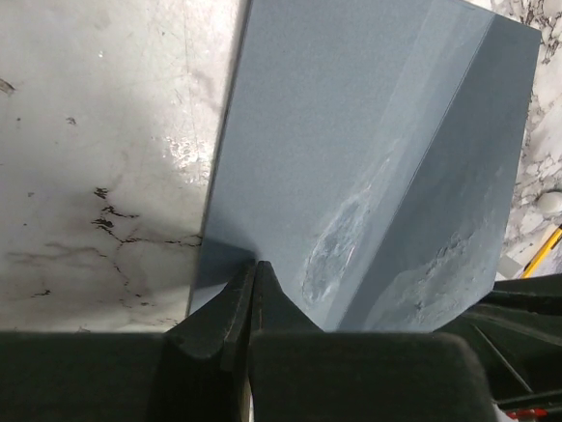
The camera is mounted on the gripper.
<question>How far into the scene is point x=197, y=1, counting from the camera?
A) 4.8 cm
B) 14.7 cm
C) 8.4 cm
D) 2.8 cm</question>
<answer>C) 8.4 cm</answer>
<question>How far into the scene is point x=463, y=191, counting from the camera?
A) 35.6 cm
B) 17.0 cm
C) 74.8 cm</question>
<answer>B) 17.0 cm</answer>
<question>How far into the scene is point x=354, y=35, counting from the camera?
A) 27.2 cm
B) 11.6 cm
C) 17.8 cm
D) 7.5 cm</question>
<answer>B) 11.6 cm</answer>
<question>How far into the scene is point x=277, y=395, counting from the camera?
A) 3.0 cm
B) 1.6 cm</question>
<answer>A) 3.0 cm</answer>
